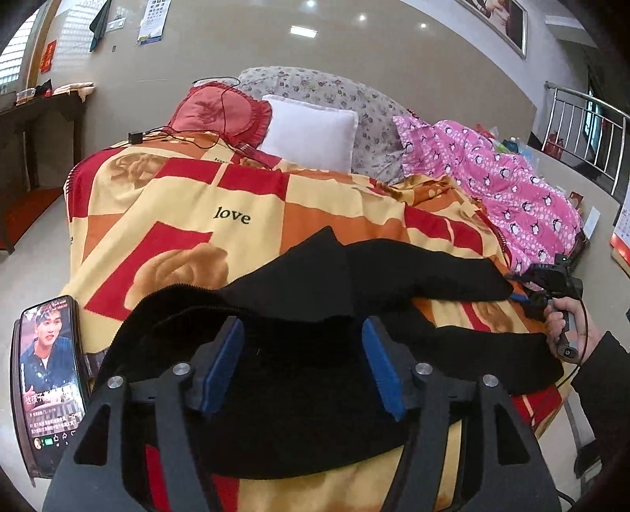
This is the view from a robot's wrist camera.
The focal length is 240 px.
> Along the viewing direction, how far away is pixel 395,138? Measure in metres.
Its depth is about 0.99 m.
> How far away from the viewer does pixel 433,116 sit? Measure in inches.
Depth: 46 in.
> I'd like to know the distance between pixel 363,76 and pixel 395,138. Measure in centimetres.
It's about 45 cm.
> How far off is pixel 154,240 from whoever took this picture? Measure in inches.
Maybe 10 in.
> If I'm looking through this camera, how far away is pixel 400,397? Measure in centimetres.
That's 6 cm.
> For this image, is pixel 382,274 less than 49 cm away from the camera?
yes
